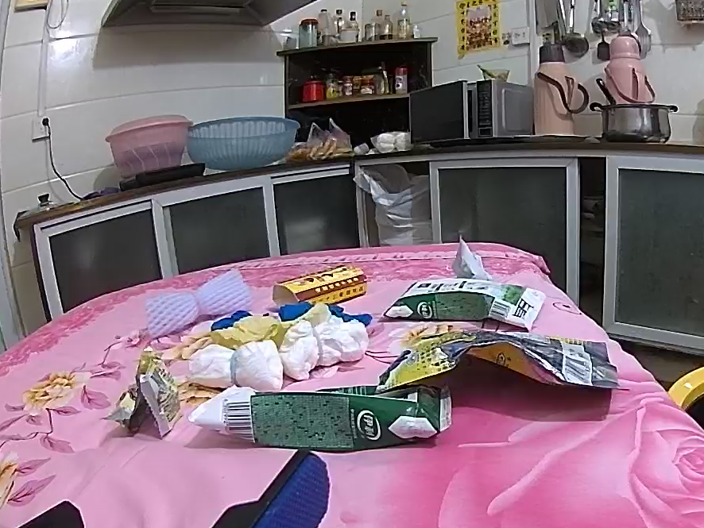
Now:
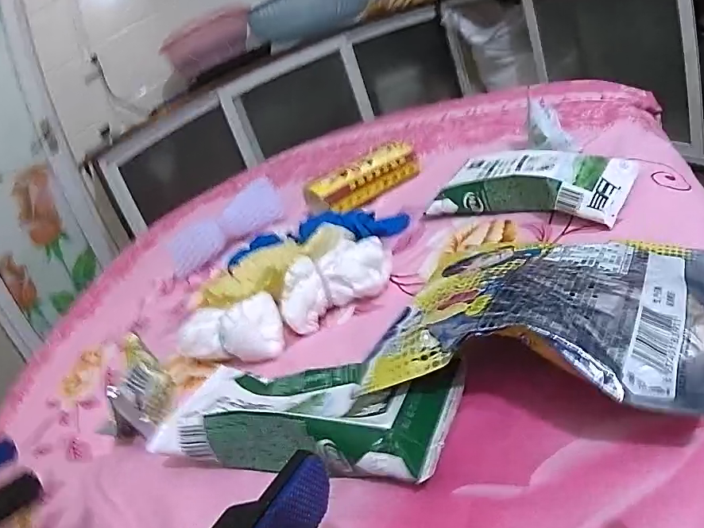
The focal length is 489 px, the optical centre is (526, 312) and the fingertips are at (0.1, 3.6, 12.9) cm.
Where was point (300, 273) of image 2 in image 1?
[302, 332]
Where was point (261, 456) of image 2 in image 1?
[296, 432]
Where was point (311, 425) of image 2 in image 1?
[354, 401]
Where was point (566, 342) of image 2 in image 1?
[530, 355]
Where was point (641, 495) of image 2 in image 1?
[583, 441]
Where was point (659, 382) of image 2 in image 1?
[582, 382]
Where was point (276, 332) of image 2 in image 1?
[279, 372]
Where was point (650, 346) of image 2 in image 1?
[574, 369]
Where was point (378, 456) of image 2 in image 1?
[408, 418]
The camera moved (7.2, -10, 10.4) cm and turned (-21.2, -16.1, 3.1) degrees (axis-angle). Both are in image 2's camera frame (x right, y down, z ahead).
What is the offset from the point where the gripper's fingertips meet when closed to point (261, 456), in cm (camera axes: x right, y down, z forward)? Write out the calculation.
Same point in image 1: (296, 432)
Lens distortion: large, but it has little effect on this depth
With the camera's turn undone = (296, 432) rotated by (21.2, 16.1, -3.1) degrees = (453, 253)
Shift in y = 253 − 456 = -203 px
Pixels from centre = 253 − 312 = -59 px
Depth = (focal length × move down − pixels from centre × move ahead) / shift = (489 × (-10) − (-59) × 10.4) / (-203) = (-4890 − (-613.6)) / (-203) = -4276.4 / (-203) = 21.1 cm
Right of the camera ≈ -13.3 cm
Down from the camera ≈ 7.2 cm
From the fingertips = (right, down, depth) − fingertips = (-13.3, 7.2, 21.1) − (0.1, 3.6, 12.9) = (-13.4, 3.6, 8.2) cm
If I closed now, would that point be between the fingertips? no
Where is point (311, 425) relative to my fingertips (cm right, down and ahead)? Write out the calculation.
Same point in image 1: (354, 401)
Lens distortion: large, but it has little effect on this depth
With the camera's turn undone = (354, 401) rotated by (21.2, 16.1, -3.1) degrees = (499, 222)
Shift in y = 222 − 425 = -203 px
Pixels from centre = 222 − 312 = -90 px
Depth = (focal length × move down − pixels from centre × move ahead) / shift = (489 × (-10) − (-90) × 10.4) / (-203) = (-4890 − (-936)) / (-203) = -3954 / (-203) = 19.5 cm
Right of the camera ≈ -9.4 cm
Down from the camera ≈ 5.0 cm
From the fingertips = (right, down, depth) − fingertips = (-9.4, 5.0, 19.5) − (0.1, 3.6, 12.9) = (-9.5, 1.4, 6.6) cm
If I closed now, would that point be between the fingertips? no
